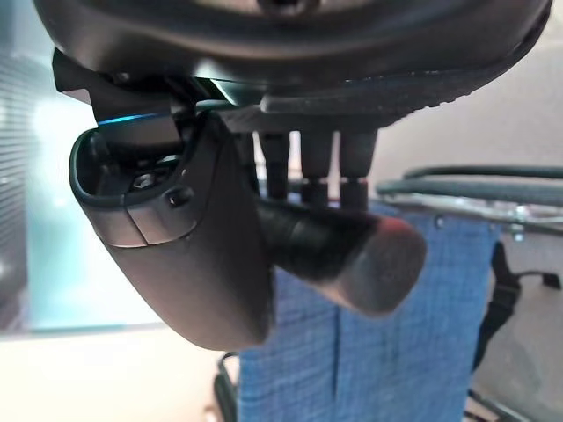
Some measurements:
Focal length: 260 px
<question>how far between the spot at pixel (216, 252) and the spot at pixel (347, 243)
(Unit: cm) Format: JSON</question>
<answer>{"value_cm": 3.9}</answer>
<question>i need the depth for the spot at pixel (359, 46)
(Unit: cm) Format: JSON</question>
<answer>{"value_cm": 4.4}</answer>
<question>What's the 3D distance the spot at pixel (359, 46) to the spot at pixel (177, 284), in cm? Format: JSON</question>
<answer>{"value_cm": 6.5}</answer>
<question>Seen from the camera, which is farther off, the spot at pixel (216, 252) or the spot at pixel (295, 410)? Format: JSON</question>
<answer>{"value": "spot at pixel (295, 410)"}</answer>
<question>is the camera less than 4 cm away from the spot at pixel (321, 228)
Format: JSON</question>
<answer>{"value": false}</answer>
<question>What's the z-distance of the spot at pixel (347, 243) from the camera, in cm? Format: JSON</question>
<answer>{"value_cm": 8.1}</answer>
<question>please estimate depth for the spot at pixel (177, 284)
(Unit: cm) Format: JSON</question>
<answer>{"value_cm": 6.8}</answer>
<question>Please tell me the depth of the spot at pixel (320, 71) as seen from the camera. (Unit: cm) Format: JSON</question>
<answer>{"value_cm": 5.0}</answer>
